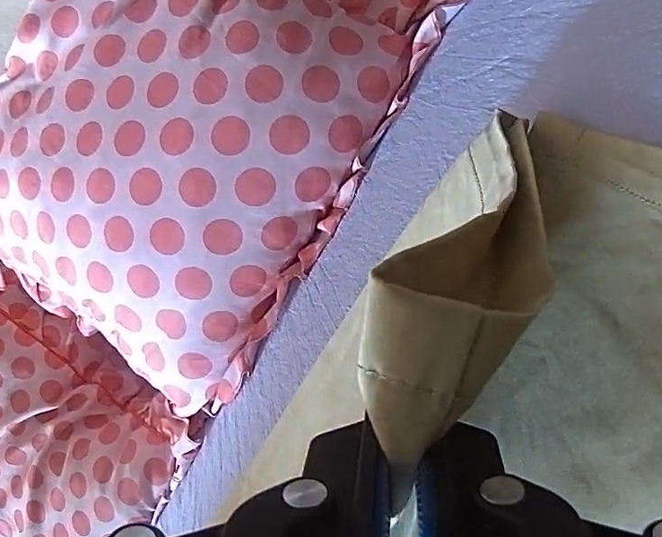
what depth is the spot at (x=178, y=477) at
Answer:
492 mm, roughly.
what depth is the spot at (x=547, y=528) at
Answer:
68 mm, roughly.
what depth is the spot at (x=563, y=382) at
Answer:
141 mm, roughly.
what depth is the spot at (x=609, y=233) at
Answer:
148 mm, roughly.
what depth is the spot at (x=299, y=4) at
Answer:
397 mm, roughly.
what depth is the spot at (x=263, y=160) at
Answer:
390 mm, roughly.
